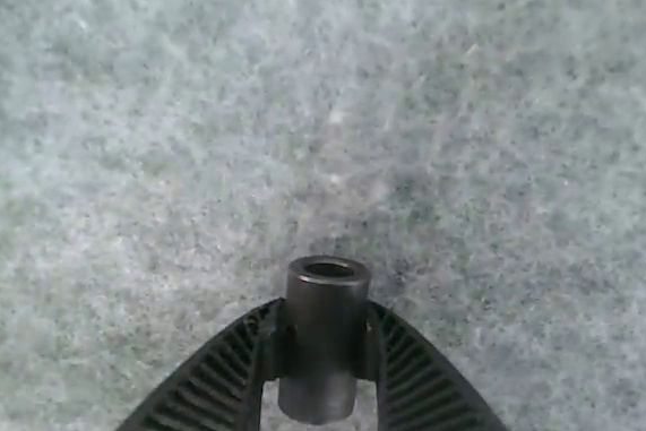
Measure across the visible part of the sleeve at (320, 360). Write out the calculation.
Real span ≈ 3.9 cm
Endpoints: (319, 424), (323, 256)
Span in the image = √((323 - 319)² + (424 - 256)²) = 168 px
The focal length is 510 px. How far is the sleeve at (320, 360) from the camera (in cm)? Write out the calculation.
Depth = focal length × real span / span in the image = 510 × 3.9 / 168 = 11.8 cm
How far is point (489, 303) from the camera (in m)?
0.133
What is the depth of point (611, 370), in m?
0.136
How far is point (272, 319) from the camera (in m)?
0.115
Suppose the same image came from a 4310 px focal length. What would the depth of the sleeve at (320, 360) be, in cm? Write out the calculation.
Depth = focal length × real span / span in the image = 4310 × 3.9 / 168 = 100.1 cm
